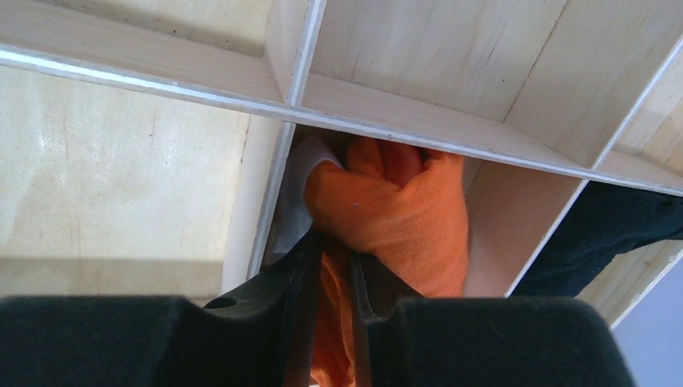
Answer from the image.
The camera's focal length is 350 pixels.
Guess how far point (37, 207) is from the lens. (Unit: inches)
4.6 in
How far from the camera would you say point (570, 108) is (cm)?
13.1 cm
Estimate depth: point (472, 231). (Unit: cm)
17.0 cm
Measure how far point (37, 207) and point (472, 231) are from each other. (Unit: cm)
17.4 cm
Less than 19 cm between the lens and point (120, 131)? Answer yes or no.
yes
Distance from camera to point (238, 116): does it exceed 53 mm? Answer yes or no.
yes
